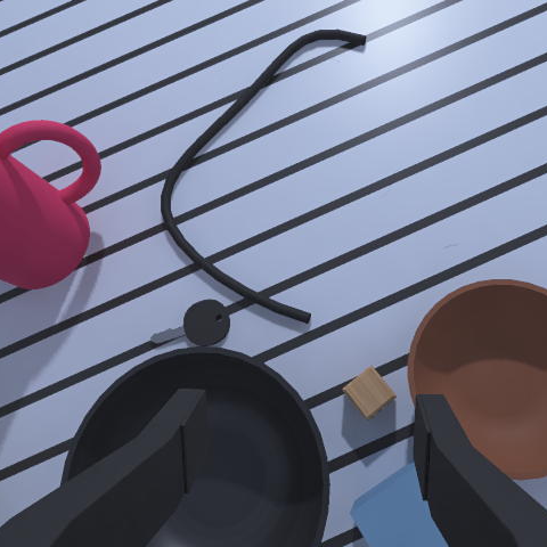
Is the pointing axis of your fingers within 3 centimeters of the key?
a) Yes
b) No
b) No
What does the arm have to do, in the gripper's frame, to bring its fingertips to the bowl at (246,457)?
a) 4.2 centimeters to the left, then 7.8 centimeters down, then 10.0 centimeters forward
b) 4.2 centimeters to the left, then 7.8 centimeters up, then 10.0 centimeters forward
c) 4.2 centimeters to the right, then 7.8 centimeters down, then 10.0 centimeters forward
d) 4.2 centimeters to the right, then 7.8 centimeters up, then 10.0 centimeters forward
a) 4.2 centimeters to the left, then 7.8 centimeters down, then 10.0 centimeters forward
I'm teleoperating. How do I nudge the gripper in its own frame to get to the mug?
a) 15.9 centimeters to the left, then 5.4 centimeters down, then 11.9 centimeters forward
b) 15.9 centimeters to the left, then 5.4 centimeters up, then 11.9 centimeters forward
c) 15.9 centimeters to the right, then 5.4 centimeters up, then 11.9 centimeters forward
d) 15.9 centimeters to the right, then 5.4 centimeters down, then 11.9 centimeters forward
b) 15.9 centimeters to the left, then 5.4 centimeters up, then 11.9 centimeters forward
What depth does the camera see the bowl at (515,374) at?
a) 18.4 centimeters
b) 27.1 centimeters
c) 40.0 centimeters
b) 27.1 centimeters
